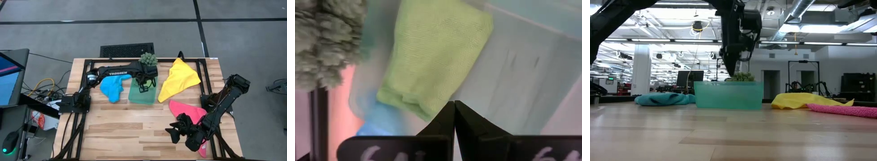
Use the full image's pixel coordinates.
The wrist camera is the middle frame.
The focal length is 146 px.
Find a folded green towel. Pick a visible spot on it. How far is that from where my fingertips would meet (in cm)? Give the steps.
Where the fingertips would meet: at (453, 107), depth ~ 11.0 cm
Folded green towel: at (434, 53), depth ~ 16.3 cm
Forward = object depth - fingertip depth = 16.3 - 11.0 = 5.3 cm
Right of the fingertips ~ -1.6 cm
Down from the fingertips ~ -5.1 cm
Total distance = sqrt(forward**2 + right**2 + down**2) = sqrt(5.3**2 + (-1.6)**2 + (-5.1)**2) = 7.5 cm
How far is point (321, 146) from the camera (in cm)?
27.5
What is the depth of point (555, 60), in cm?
17.1
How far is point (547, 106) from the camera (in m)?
0.185
